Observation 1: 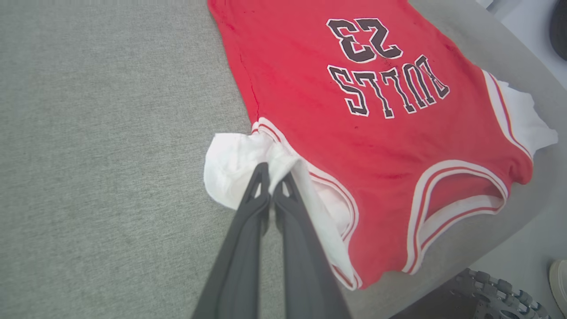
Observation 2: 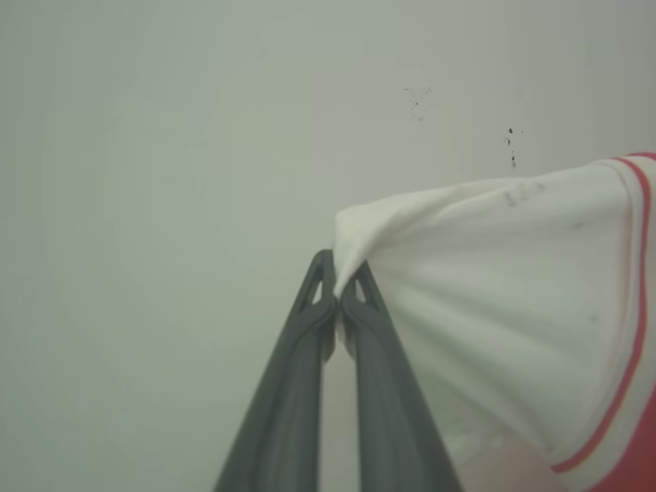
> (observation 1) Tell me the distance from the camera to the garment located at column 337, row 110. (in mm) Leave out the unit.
221
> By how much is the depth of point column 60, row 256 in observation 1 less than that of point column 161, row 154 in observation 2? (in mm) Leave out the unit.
256
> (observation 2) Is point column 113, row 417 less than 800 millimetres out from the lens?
yes
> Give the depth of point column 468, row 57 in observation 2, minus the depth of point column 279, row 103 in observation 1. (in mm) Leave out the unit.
255
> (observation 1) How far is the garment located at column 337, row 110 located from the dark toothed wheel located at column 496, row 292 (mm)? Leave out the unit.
506
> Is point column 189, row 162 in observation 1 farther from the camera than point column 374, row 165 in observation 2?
no
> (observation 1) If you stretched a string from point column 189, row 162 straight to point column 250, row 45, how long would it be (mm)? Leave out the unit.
145
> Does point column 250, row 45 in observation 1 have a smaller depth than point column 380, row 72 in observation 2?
yes
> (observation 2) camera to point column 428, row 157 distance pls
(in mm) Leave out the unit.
462
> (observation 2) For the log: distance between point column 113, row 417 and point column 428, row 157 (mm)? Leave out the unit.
461
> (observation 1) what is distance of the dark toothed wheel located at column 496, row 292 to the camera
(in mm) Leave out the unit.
390
